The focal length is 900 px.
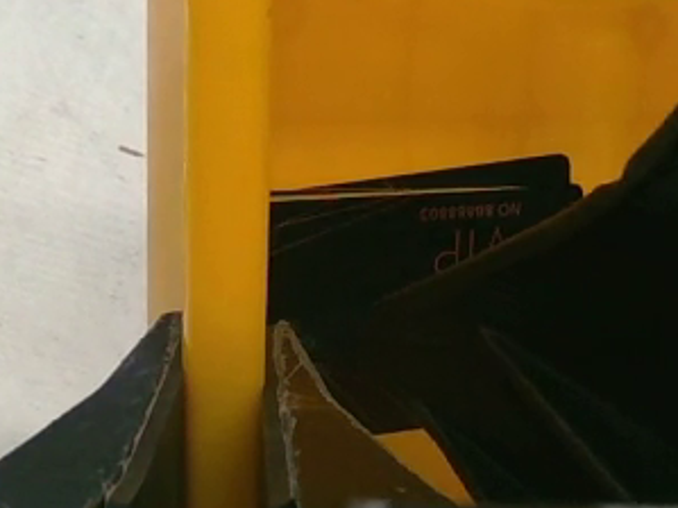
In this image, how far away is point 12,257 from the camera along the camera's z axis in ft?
1.158

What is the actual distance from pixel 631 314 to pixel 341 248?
0.240ft

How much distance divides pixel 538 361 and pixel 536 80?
0.084 meters

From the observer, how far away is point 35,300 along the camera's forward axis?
0.348 m

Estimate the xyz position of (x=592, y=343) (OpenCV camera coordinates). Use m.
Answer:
(0.035, 0.012, 0.128)

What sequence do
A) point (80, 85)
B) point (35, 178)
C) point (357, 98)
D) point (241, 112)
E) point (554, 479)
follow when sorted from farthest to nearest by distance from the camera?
1. point (80, 85)
2. point (35, 178)
3. point (357, 98)
4. point (554, 479)
5. point (241, 112)

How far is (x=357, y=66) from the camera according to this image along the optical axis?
185 millimetres

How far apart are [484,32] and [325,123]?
0.129ft

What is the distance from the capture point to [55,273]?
35.9cm

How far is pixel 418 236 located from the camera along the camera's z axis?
19.0 cm

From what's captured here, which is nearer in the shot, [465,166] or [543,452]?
[543,452]

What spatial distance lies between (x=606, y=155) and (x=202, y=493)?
0.137 metres

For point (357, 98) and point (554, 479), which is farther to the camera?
point (357, 98)

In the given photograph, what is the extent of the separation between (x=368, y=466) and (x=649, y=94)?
0.506ft

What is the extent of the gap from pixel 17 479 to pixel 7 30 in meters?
0.376

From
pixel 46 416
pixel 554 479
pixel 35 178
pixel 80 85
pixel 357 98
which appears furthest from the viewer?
pixel 80 85

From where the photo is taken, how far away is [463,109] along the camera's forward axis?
7.71 inches

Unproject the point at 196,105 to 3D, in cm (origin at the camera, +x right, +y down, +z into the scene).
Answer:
(-1.7, -1.8, 10.5)

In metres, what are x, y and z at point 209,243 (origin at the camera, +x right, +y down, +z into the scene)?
(-0.016, -0.001, 0.108)

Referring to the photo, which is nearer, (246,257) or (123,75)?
(246,257)

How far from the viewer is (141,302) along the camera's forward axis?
37.0cm

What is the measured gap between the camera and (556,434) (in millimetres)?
131

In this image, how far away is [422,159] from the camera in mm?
197
